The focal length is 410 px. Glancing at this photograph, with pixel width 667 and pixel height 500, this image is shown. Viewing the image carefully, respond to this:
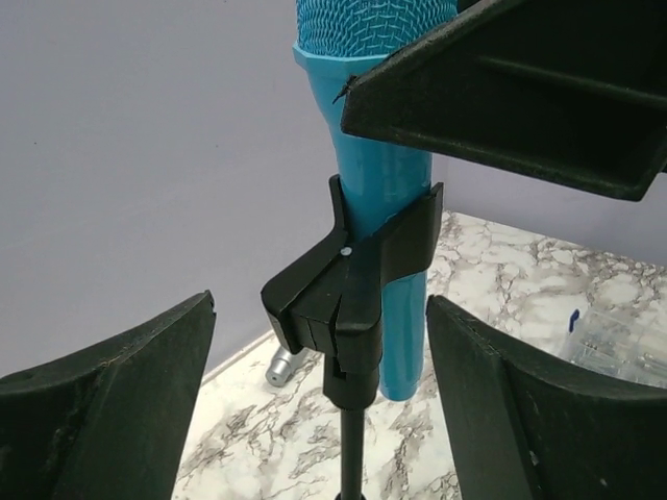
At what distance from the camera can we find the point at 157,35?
1.154 feet

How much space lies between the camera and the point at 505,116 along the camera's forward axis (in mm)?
102

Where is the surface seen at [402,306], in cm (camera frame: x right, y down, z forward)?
(3.2, 2.5, 19.7)

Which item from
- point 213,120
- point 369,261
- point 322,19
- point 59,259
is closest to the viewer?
point 322,19

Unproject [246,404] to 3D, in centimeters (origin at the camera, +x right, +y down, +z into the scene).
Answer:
(-10.4, 17.4, 47.3)

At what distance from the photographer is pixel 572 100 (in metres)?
0.099

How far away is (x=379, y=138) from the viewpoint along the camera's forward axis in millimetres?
110

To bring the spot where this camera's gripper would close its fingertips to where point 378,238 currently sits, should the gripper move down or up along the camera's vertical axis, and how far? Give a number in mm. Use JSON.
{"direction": "up", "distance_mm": 25}

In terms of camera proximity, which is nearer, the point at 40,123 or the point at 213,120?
the point at 40,123

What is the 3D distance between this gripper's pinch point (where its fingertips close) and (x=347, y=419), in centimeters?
7.2

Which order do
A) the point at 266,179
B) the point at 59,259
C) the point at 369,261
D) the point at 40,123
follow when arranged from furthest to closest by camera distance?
the point at 266,179, the point at 59,259, the point at 40,123, the point at 369,261

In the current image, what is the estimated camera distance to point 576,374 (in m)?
0.078

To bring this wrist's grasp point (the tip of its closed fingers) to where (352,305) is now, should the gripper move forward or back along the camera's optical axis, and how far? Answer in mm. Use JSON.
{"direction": "back", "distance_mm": 22}

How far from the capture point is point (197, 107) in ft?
1.318

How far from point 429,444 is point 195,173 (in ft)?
1.227

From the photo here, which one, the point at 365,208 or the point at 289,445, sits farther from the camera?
the point at 289,445

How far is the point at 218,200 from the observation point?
45.6cm

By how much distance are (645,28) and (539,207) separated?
0.862 m

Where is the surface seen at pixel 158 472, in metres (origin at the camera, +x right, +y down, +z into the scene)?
(-0.045, 0.055, 0.102)

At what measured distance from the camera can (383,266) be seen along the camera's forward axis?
14.4 centimetres

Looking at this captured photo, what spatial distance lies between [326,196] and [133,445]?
0.539m

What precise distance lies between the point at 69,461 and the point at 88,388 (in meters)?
0.012

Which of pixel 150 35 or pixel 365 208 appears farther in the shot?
pixel 150 35

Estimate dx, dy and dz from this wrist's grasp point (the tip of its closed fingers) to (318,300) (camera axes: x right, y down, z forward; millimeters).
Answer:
(1, -4, -17)

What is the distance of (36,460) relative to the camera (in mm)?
62

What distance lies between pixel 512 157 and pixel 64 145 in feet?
1.127

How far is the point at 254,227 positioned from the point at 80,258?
7.97 inches
